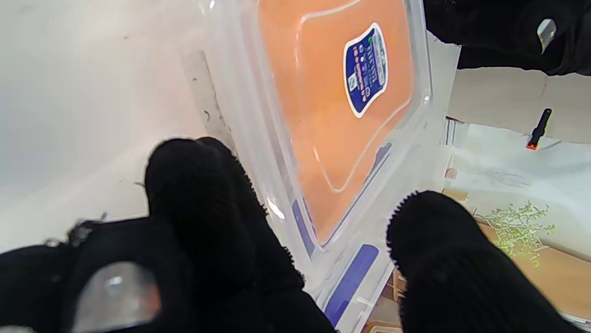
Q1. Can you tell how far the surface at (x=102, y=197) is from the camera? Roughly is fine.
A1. 14 cm.

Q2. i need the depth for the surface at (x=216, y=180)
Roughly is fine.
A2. 9 cm.

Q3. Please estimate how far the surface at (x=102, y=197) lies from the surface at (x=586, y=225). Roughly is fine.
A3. 100 cm.

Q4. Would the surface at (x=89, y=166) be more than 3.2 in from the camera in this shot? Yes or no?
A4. Yes.

